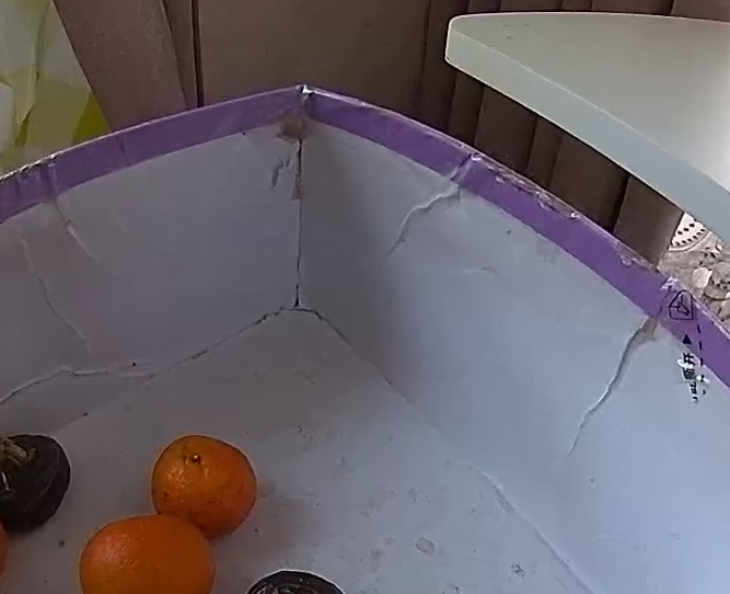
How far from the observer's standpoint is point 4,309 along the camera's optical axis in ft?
0.75

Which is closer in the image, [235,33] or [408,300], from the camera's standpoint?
[408,300]

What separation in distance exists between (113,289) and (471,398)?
0.15 meters

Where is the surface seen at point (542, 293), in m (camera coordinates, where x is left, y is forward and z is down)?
(-0.058, 0.220, -0.003)

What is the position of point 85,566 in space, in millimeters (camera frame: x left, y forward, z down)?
(91, 192, 82)

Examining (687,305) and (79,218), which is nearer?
(687,305)

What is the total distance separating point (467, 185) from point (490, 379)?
0.238 feet

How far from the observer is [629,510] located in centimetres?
20.9

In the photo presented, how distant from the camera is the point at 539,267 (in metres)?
0.22

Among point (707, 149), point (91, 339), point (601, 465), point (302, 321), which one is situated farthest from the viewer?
point (302, 321)

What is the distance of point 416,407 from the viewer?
0.931 ft

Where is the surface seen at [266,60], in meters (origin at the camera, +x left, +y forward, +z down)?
(0.104, 0.713, -0.266)

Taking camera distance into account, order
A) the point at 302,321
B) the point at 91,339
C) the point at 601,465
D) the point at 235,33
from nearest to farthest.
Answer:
the point at 601,465, the point at 91,339, the point at 302,321, the point at 235,33

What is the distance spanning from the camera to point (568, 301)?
0.699ft

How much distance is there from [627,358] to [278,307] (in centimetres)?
17.2

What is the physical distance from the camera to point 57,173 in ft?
0.71

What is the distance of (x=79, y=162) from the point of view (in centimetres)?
22.1

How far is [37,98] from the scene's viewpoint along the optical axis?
413mm

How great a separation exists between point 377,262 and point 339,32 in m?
0.56

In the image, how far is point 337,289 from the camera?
0.30 meters

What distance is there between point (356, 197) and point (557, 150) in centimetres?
49.5
